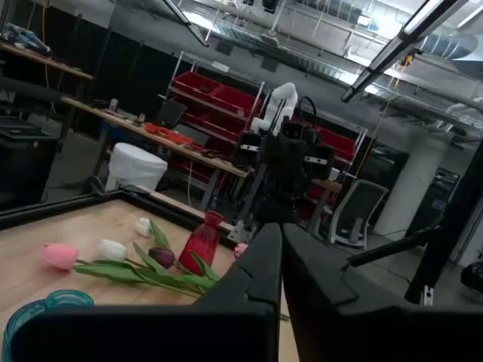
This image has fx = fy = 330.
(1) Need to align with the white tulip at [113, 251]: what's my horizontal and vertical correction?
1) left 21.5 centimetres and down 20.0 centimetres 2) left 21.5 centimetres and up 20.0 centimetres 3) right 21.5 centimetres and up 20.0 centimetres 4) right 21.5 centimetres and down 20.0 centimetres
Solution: 1
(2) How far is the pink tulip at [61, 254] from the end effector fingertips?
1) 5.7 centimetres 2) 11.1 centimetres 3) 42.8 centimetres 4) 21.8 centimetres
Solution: 3
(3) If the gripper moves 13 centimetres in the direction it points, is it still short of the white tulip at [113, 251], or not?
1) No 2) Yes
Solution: 2
